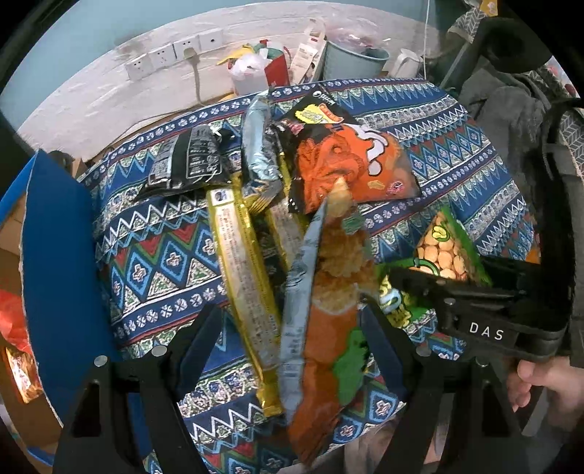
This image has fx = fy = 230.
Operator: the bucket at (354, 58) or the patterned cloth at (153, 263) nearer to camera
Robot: The patterned cloth
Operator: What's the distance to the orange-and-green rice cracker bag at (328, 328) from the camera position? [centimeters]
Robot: ~11.5 centimeters
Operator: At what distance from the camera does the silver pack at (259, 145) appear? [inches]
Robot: ~7.0 inches
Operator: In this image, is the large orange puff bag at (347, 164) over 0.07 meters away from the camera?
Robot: Yep
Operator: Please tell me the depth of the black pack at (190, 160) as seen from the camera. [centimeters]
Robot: ~16.6 centimeters
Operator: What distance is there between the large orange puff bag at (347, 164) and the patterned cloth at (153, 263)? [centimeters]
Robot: ~18.4 centimeters
